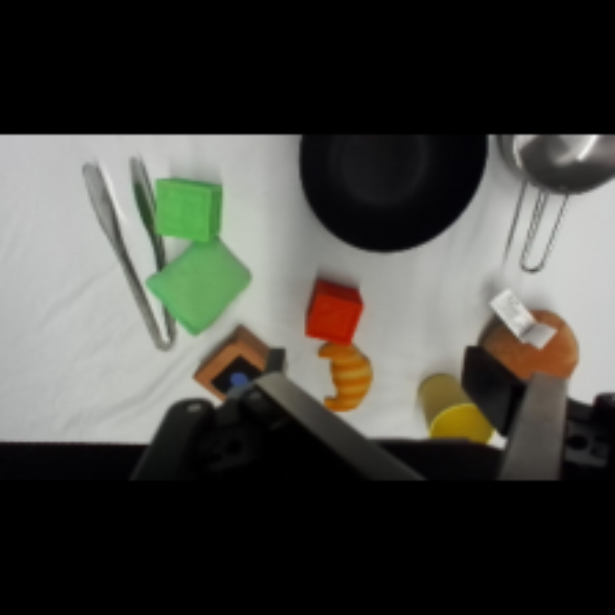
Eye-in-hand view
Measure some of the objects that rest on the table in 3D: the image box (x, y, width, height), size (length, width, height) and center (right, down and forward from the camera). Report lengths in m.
green block: [156, 178, 66, 64], [0.061, 0.061, 0.051], [-0.126, -0.111, 0.373] m
red block: [308, 280, 57, 66], [0.065, 0.062, 0.050], [0.032, 0.003, 0.415] m

